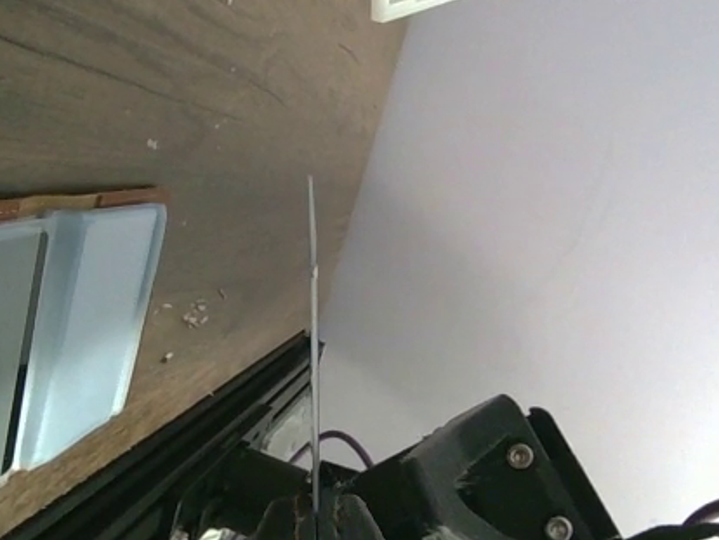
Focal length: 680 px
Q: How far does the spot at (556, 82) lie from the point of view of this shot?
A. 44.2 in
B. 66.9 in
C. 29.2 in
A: C.
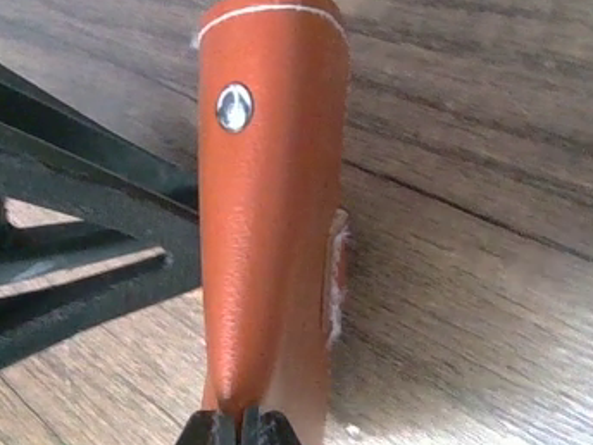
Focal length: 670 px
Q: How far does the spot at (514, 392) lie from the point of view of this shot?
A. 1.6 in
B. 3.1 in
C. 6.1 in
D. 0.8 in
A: C.
